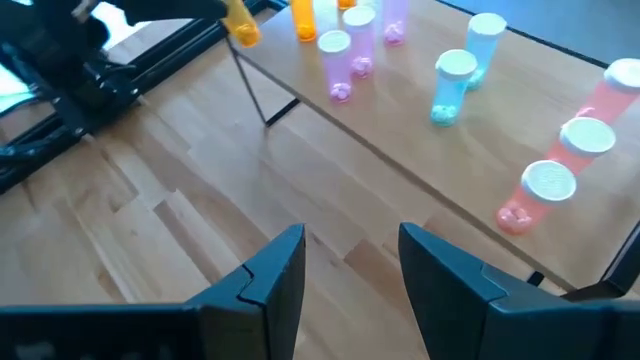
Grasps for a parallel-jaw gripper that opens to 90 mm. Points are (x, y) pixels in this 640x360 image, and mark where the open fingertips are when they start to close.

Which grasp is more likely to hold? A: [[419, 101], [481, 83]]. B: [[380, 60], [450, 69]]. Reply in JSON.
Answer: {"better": "A", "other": "finger_hits_object"}

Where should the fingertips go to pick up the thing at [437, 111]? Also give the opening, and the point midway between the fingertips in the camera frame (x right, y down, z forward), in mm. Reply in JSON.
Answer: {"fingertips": [[418, 86], [482, 97]], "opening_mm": 49, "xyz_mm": [99, -72, 261]}

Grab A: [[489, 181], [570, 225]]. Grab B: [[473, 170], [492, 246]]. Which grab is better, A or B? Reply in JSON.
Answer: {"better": "A", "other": "slips"}

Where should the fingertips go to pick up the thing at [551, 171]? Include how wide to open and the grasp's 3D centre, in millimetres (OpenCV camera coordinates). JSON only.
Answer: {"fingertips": [[496, 179], [564, 228]], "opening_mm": 48, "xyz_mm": [131, 14, 208]}

